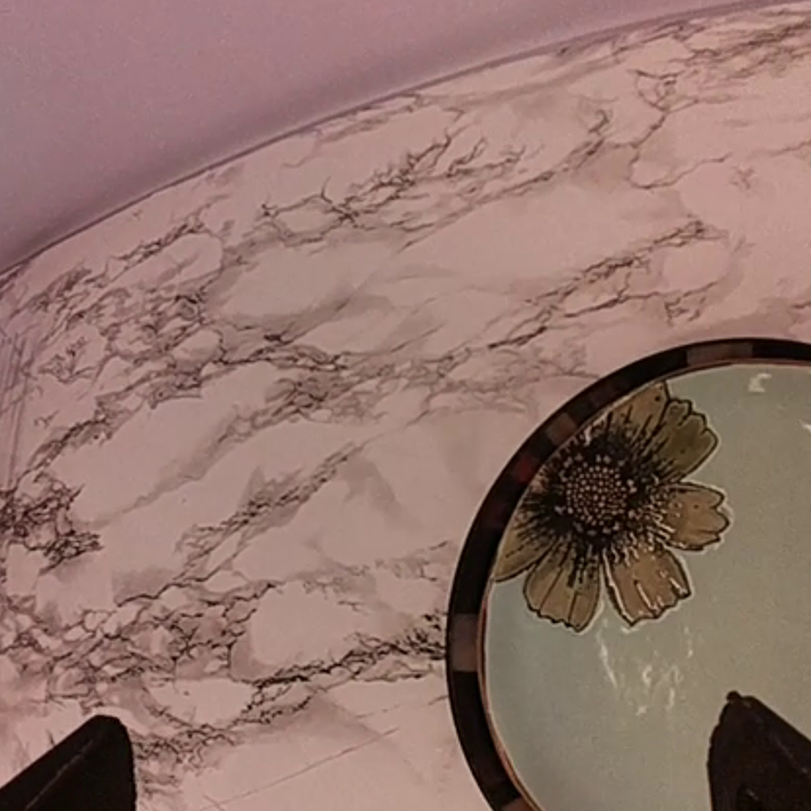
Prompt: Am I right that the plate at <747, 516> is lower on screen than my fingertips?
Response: No

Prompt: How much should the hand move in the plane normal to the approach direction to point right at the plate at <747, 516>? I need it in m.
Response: Right 0.126 m, down 0.047 m

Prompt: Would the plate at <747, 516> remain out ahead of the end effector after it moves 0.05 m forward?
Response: Yes

